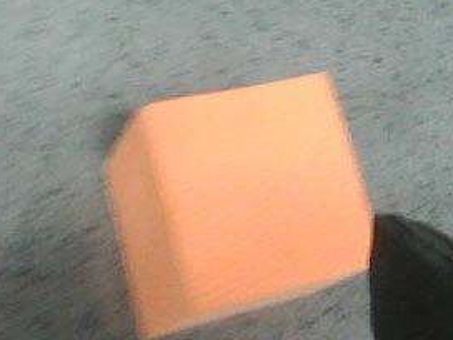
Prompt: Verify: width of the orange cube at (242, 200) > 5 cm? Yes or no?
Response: Yes

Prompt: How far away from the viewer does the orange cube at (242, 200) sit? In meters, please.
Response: Roughly 0.226 m from the viewpoint.

